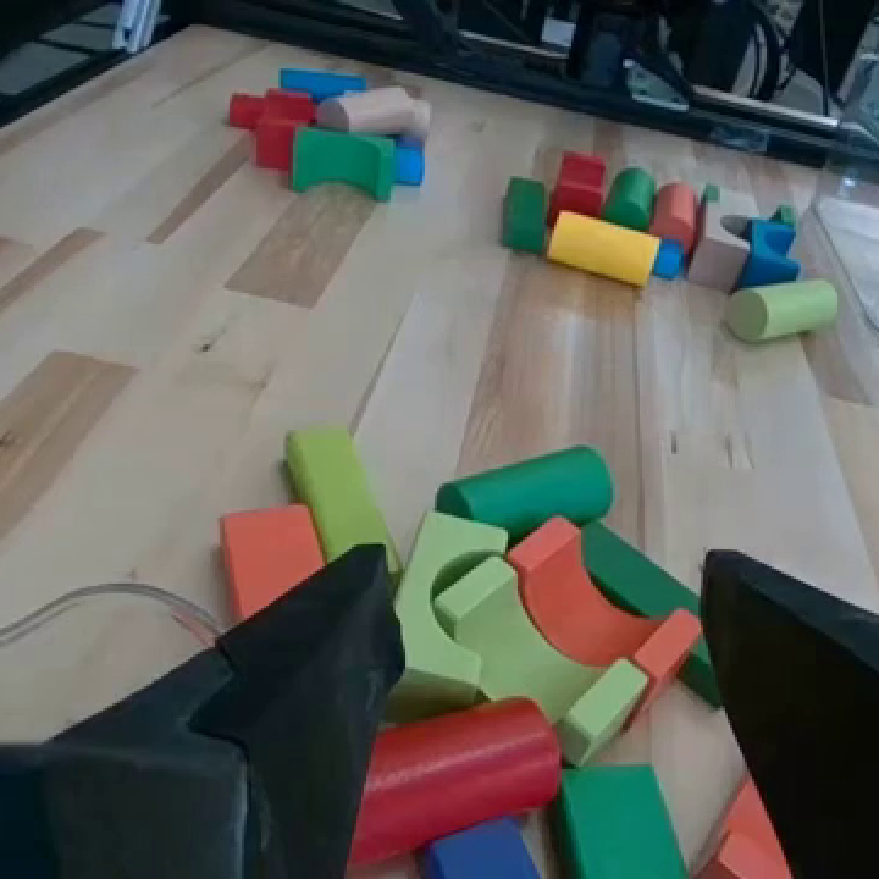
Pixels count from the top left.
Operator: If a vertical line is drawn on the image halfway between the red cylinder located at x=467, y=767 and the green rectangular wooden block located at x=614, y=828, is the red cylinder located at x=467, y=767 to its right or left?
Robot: left
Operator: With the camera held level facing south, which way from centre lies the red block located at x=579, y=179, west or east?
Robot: west
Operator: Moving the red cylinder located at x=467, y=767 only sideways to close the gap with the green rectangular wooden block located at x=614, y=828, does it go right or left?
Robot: right
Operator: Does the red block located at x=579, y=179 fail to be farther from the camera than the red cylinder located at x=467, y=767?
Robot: no
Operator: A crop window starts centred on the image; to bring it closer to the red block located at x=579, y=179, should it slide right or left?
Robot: right
